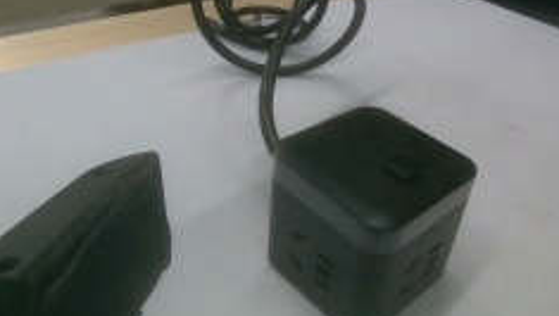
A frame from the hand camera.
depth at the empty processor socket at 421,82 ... not in frame
estimated depth of the black cube power socket at 369,212 ... 0.163 meters
point 201,136 / point 557,48 distance ... 0.340 meters
